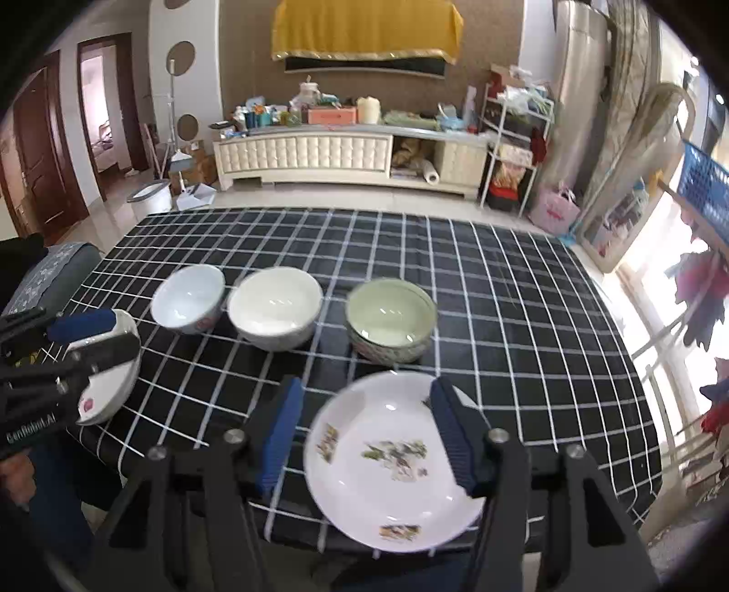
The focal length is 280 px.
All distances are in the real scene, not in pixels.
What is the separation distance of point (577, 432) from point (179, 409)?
496mm

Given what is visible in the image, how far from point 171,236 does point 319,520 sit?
620 mm

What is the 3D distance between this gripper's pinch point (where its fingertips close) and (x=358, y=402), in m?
0.15

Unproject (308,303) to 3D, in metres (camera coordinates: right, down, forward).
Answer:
(-0.071, -0.007, 0.346)

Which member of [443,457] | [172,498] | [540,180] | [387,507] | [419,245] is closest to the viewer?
[172,498]

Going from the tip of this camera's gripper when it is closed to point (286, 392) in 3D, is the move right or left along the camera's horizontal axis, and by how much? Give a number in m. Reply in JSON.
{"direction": "left", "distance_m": 0.029}

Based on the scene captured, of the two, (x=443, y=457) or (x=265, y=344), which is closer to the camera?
(x=443, y=457)

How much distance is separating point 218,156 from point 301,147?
591 mm

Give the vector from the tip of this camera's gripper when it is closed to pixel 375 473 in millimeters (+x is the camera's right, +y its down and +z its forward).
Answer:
(9, 120, 103)

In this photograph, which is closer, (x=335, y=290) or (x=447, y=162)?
(x=335, y=290)

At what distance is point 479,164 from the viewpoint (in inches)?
58.08

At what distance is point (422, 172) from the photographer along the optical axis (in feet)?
5.36

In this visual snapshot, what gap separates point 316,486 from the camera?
0.20m

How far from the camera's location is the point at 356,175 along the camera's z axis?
1588 mm

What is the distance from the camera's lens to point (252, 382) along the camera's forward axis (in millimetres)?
299

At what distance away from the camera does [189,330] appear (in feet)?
0.97

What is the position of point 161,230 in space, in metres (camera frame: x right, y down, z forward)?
(-0.498, -0.192, 0.527)

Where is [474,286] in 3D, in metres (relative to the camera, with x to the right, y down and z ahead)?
(0.177, -0.036, 0.428)

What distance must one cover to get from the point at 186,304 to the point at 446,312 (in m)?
0.38

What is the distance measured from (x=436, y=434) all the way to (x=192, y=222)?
0.65 metres

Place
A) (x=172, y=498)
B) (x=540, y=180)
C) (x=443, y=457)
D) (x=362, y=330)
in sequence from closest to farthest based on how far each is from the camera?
(x=172, y=498), (x=443, y=457), (x=362, y=330), (x=540, y=180)

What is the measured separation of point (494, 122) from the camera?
1.29 meters

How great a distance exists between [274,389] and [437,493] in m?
0.21

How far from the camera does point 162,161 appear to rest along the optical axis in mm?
1551

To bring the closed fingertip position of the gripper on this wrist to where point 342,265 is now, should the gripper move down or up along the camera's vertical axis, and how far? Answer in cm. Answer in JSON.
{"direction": "up", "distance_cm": 10.7}

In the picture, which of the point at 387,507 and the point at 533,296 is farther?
the point at 533,296

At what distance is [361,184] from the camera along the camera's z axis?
169.9 cm
